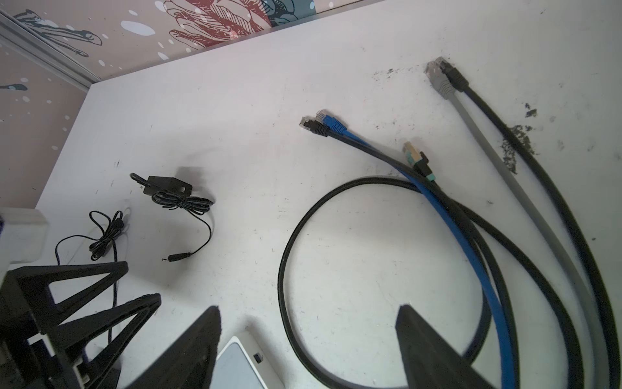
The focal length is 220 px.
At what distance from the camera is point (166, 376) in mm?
60

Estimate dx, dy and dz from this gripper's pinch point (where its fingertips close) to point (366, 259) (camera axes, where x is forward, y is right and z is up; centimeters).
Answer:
(11.9, 5.6, -1.2)

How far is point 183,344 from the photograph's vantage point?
0.071 m

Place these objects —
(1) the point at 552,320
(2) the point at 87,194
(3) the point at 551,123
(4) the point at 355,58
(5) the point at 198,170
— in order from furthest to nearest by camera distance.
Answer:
(2) the point at 87,194, (5) the point at 198,170, (4) the point at 355,58, (3) the point at 551,123, (1) the point at 552,320

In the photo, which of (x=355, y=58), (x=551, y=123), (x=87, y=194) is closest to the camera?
(x=551, y=123)

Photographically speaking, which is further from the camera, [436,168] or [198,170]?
[198,170]

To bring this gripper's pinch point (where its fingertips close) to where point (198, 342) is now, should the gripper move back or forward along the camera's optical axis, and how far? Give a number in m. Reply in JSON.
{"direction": "back", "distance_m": 0.019}

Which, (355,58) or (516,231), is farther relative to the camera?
(355,58)

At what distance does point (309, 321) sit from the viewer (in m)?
0.214

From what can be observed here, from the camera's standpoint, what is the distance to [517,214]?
18.3 cm

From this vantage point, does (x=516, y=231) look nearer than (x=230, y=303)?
Yes

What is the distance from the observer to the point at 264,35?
37.1cm

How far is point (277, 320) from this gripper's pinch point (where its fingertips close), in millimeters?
155

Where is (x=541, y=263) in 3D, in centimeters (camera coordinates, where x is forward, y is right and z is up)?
(16.9, 18.0, -5.2)

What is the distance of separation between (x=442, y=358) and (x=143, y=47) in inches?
26.64

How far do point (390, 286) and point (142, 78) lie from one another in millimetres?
600

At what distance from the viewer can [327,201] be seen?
0.803 feet

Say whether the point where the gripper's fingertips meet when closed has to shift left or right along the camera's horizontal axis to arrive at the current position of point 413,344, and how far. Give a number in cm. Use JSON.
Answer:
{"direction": "right", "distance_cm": 3.9}

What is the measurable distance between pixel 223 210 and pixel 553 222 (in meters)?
0.330

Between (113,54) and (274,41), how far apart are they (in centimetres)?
43.5

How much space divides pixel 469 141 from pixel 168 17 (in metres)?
0.542

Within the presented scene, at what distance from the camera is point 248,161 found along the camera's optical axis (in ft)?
0.986

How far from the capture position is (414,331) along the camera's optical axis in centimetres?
7.9

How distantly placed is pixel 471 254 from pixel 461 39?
22.7cm

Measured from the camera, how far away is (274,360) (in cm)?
21.5

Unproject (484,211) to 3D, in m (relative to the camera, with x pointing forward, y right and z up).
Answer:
(0.192, 0.154, -0.017)

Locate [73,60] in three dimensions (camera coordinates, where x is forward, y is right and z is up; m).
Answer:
(0.541, -0.587, 0.304)
